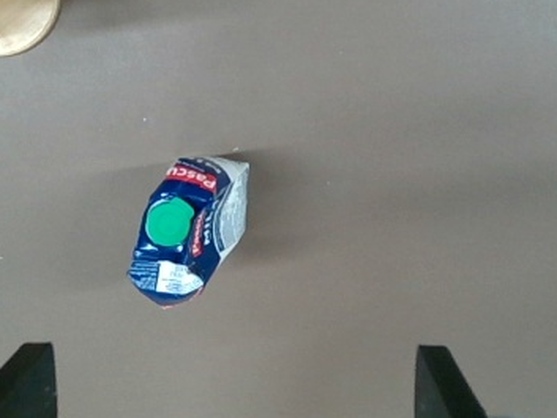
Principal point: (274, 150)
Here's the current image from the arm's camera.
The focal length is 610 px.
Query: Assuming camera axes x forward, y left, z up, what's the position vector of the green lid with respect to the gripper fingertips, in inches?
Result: (10.5, 2.5, 0.6)
